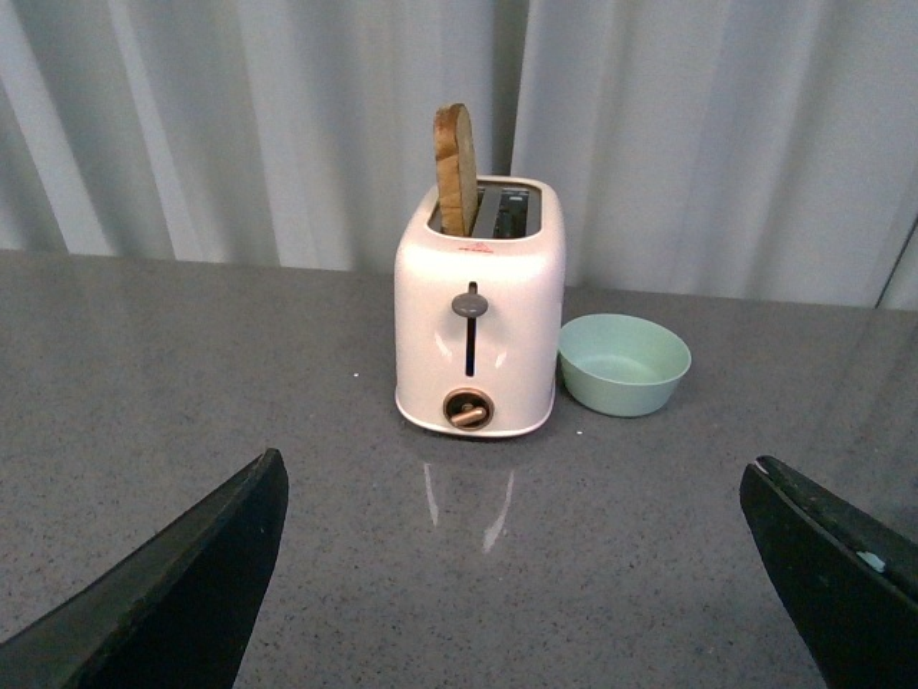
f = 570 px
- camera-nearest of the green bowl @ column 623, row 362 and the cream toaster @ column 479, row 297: the cream toaster
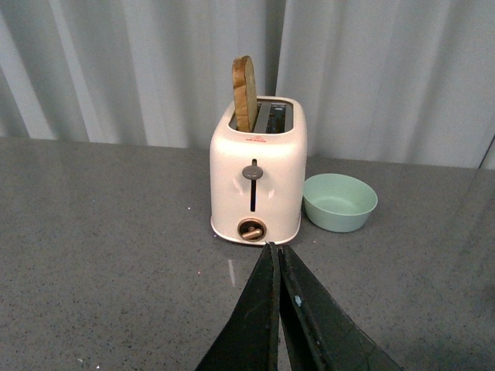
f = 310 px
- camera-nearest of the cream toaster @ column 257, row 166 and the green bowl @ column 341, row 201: the cream toaster
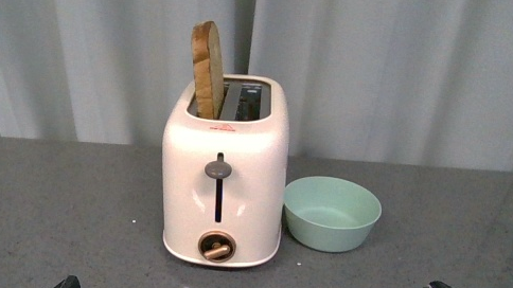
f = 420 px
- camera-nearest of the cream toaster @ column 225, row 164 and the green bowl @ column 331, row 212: the cream toaster
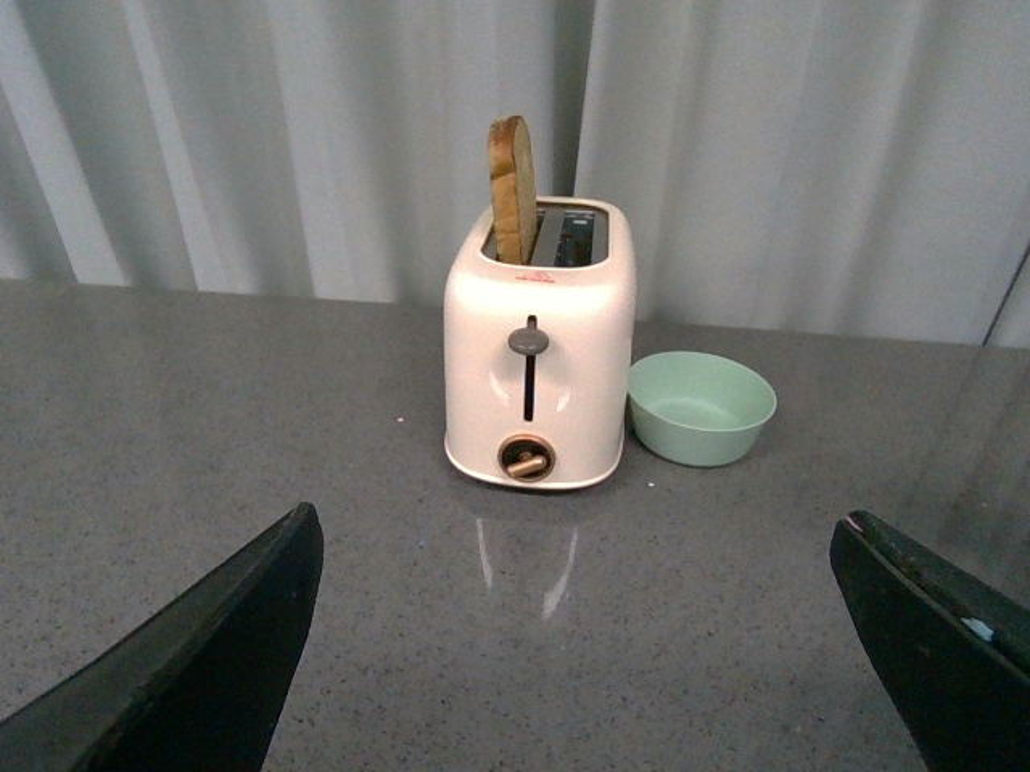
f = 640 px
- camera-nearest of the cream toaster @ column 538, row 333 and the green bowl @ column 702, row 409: the cream toaster
